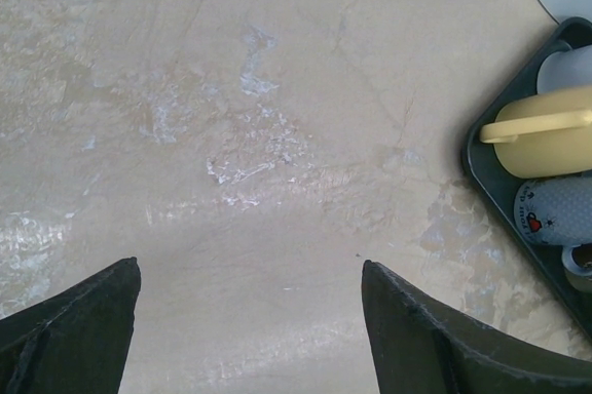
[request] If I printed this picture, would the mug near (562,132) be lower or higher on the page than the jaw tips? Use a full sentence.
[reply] In the picture, the mug near (562,132) appears higher than the jaw tips.
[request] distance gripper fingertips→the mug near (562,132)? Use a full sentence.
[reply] The straight-line distance between the gripper tips and the mug near (562,132) is 346 mm.
